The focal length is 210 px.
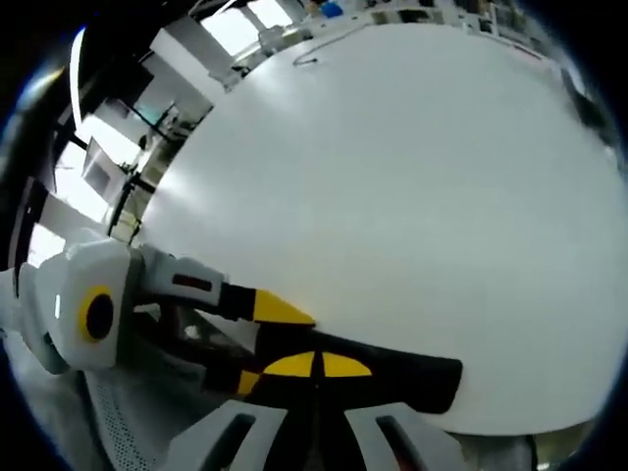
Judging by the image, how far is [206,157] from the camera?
369mm

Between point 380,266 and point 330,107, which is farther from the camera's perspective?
point 330,107

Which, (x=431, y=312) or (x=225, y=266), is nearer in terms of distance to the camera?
(x=431, y=312)

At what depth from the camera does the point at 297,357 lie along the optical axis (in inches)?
3.91

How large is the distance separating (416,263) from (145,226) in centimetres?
62.4

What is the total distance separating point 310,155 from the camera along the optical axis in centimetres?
21.7

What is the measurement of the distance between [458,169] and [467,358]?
0.150 metres

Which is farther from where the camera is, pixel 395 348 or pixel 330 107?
pixel 330 107

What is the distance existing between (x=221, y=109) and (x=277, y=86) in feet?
0.909

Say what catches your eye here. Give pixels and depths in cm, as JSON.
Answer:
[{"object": "remote", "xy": [412, 378], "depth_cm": 9.6}]

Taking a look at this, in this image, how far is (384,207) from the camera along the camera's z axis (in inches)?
6.22

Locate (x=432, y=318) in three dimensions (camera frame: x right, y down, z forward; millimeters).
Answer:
(77, 43, 116)

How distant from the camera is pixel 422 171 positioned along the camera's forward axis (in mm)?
153

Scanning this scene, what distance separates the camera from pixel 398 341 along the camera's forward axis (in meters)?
0.121

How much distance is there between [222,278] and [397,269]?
0.116 m

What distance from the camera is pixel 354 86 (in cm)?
24.3

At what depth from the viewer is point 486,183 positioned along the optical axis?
4.83 inches

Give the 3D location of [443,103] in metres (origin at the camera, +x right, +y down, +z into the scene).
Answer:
(0.154, -0.181, 0.165)
